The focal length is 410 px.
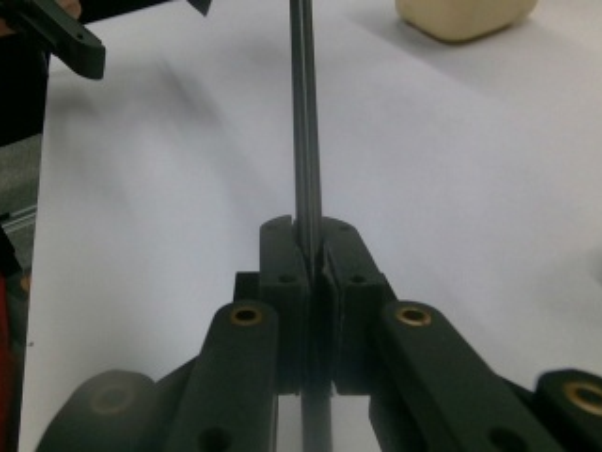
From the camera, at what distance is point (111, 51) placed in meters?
0.378

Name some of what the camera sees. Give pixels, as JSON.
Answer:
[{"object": "thin dark brush", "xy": [303, 113]}, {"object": "beige cup", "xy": [463, 17]}]

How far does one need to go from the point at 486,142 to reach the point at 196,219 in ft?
0.525

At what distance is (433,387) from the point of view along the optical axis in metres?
0.055

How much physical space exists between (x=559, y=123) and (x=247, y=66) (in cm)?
21.4

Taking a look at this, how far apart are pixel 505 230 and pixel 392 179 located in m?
0.057

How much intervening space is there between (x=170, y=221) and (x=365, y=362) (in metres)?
0.158

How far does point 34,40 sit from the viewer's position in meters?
0.186

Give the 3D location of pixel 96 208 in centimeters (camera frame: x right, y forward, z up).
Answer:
(-11.7, 22.6, 1.0)

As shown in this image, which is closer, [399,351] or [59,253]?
[399,351]

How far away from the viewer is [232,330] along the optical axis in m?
0.066

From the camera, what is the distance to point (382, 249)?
185 mm

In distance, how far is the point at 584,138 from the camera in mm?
221

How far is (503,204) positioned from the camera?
0.643 feet

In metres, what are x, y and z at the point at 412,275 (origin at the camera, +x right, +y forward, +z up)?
(0.046, 0.174, -0.021)

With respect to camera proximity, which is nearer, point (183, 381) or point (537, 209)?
point (183, 381)

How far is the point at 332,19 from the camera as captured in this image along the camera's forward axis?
1.188ft

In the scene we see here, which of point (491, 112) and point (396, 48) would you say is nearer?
point (491, 112)
